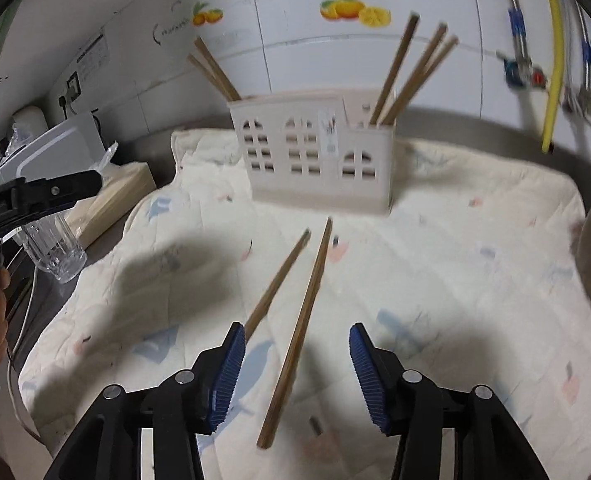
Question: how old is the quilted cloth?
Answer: Can't tell the cloth's age from a photo.

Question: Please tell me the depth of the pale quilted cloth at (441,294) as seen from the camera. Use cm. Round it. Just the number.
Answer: 19

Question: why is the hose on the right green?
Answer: It's yellow, not green.

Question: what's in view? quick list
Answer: A white slotted holder with chopsticks, two loose chopsticks on a quilted cloth, a clear glass mug, a yellow hose, fruit stickers on a tiled wall, and black grippers.

